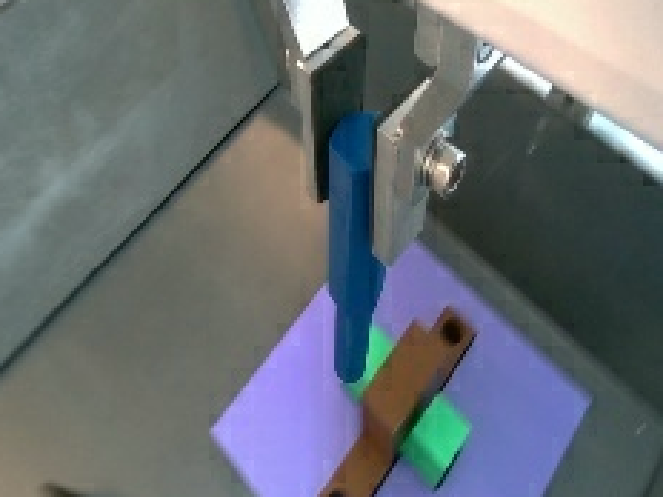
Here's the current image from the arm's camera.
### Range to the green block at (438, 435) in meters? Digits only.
0.317

